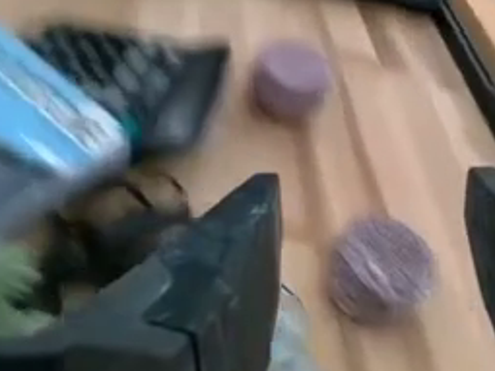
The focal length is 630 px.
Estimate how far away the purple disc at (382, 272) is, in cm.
36.7
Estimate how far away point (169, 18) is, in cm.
53.1
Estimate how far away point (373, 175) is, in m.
0.477
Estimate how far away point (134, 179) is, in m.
0.386
